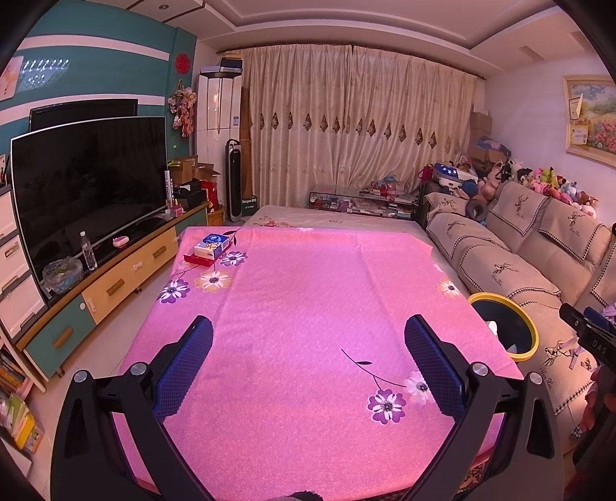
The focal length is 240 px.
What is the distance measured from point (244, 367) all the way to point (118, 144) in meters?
1.82

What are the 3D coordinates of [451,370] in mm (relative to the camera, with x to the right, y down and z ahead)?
(51, 41, 65)

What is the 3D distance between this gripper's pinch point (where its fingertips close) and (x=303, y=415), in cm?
16.1

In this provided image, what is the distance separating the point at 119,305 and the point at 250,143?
2352 millimetres

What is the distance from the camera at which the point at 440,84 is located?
79.29 inches

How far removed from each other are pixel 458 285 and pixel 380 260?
1.20 meters

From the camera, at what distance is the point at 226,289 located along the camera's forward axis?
1.320 ft

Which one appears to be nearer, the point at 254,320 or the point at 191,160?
the point at 254,320

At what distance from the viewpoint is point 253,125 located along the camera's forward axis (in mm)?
2617

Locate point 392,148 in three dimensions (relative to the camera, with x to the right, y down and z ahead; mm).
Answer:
(1046, -1293, 2552)

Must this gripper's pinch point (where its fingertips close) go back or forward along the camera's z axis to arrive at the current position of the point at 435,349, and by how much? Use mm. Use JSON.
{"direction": "back", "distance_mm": 54}

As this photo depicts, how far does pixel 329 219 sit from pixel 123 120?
2073 millimetres

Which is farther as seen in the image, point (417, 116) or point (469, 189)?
point (417, 116)

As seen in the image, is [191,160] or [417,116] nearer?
[191,160]

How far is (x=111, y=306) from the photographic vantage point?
42.52 inches

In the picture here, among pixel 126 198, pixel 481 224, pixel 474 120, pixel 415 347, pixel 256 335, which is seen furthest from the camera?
pixel 474 120

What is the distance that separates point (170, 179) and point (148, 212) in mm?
347

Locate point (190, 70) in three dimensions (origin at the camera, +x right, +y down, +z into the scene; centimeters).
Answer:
(-130.2, -206.2, 182.3)

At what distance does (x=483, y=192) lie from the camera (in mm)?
1870

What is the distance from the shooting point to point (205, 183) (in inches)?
85.39

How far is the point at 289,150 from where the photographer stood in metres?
2.74

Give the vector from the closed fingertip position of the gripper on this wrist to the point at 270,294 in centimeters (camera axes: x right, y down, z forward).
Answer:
(-6.0, 3.4, 26.9)

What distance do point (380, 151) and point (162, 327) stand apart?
9.558ft

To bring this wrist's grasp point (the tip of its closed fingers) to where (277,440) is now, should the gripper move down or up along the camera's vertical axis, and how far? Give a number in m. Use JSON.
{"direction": "down", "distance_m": 0.153}

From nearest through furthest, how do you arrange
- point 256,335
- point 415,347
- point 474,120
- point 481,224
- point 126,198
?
point 415,347 < point 256,335 < point 126,198 < point 481,224 < point 474,120

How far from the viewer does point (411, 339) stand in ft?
0.32

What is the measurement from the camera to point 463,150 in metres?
2.29
